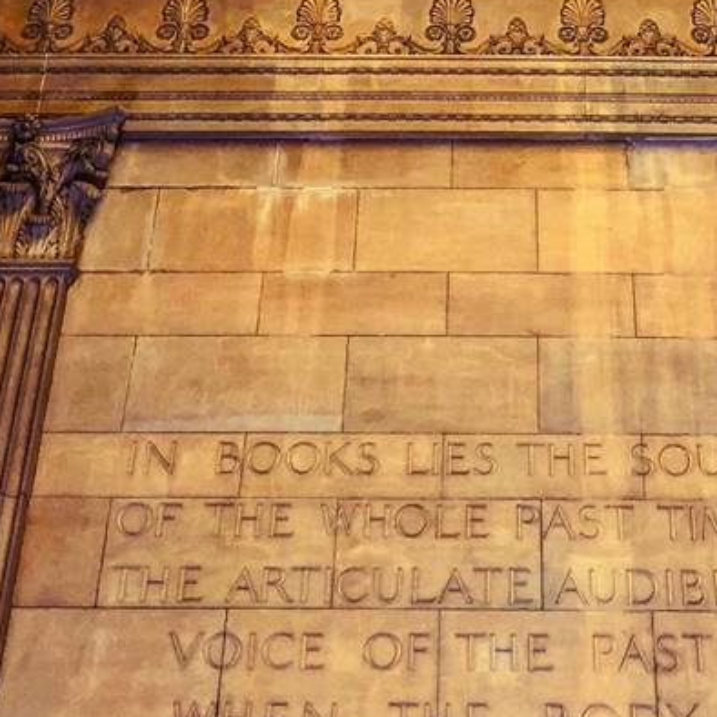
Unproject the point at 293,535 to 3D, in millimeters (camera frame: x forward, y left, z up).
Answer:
(9359, 323, -895)

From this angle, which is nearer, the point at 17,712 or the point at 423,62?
the point at 17,712

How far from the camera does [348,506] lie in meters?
9.42

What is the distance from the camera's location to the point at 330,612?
9.12 metres

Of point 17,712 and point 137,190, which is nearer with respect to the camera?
point 17,712

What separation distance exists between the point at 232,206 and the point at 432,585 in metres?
2.69

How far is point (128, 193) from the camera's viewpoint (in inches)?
420

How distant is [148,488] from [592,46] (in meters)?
3.90

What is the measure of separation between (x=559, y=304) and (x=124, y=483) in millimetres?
2544

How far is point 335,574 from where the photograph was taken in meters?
9.23

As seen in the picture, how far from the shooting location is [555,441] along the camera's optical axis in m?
9.53

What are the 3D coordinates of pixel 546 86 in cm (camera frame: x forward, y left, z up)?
(1077, -114, 165)

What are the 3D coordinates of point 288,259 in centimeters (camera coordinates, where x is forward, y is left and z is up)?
(1029, 40, 57)

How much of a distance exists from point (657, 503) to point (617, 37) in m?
3.23

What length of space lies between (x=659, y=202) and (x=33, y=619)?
164 inches

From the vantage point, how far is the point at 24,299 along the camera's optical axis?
10.2m

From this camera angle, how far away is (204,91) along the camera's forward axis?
1091 centimetres

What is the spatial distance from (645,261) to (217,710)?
343cm

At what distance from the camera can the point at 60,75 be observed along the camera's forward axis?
11107 millimetres

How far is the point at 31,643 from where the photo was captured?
914 centimetres
